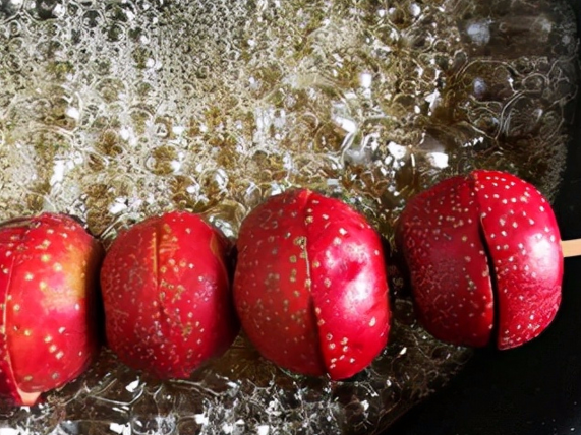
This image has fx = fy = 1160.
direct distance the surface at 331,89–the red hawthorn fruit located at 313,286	55 millimeters
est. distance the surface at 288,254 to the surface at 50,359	39 millimeters
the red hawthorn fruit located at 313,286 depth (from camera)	170 millimeters
